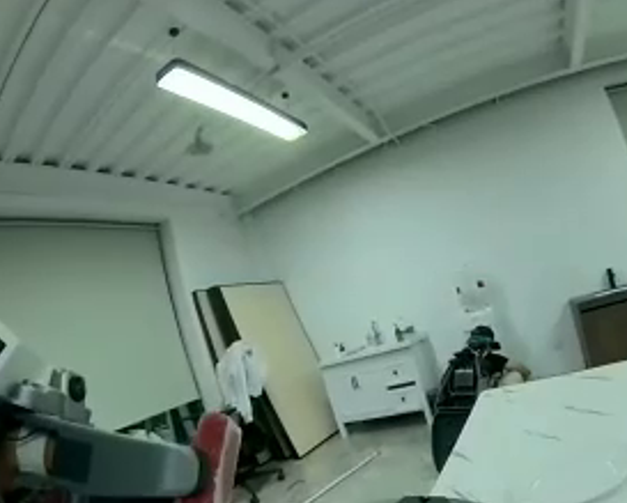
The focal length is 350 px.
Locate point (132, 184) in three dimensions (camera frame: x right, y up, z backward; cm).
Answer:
(-180.3, 69.0, -356.8)

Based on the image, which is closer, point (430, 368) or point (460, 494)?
point (460, 494)

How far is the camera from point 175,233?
3876 millimetres

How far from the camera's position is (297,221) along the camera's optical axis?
4.268 meters

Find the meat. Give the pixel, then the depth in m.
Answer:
[212, 467], 0.155 m

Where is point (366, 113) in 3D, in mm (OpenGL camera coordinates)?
(456, 1347, -3392)

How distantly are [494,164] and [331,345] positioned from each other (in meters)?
2.591

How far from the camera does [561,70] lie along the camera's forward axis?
2.519 metres

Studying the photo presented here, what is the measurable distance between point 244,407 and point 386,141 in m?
2.923

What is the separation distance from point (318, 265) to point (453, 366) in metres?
2.345

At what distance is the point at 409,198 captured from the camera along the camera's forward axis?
347.2 cm

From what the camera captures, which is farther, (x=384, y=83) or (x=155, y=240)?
(x=155, y=240)

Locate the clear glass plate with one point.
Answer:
(547, 481)

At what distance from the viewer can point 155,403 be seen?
3.190 meters

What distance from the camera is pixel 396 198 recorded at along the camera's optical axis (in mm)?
3562

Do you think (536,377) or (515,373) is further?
(536,377)

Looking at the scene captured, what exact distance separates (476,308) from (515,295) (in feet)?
1.387

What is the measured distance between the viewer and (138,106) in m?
2.654

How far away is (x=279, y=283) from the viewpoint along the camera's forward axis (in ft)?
14.239
